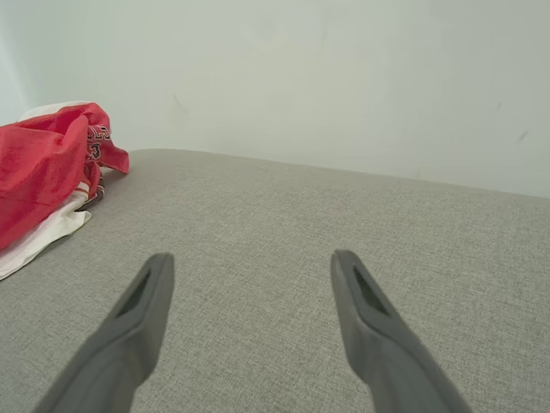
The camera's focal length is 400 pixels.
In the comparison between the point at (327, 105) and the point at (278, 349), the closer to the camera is the point at (278, 349).
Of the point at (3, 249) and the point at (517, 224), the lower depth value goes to the point at (517, 224).
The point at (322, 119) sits 66 centimetres from the camera.
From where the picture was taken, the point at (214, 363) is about 22 centimetres away.
